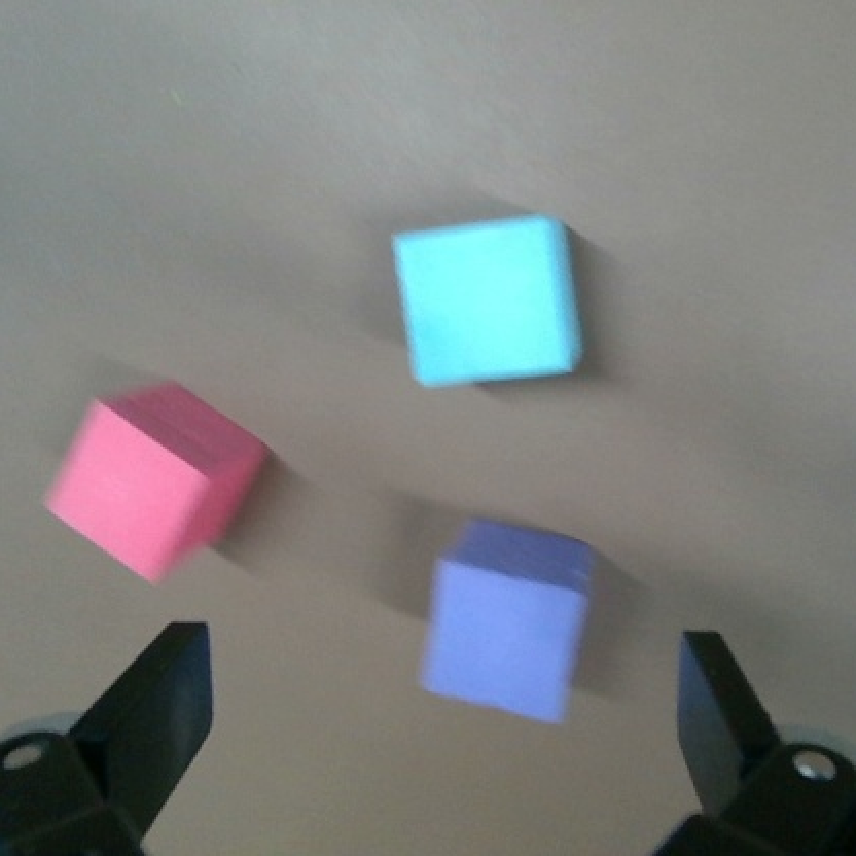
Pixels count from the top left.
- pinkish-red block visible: 1
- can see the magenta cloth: 0
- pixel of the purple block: x=507, y=620
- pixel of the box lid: Not in frame
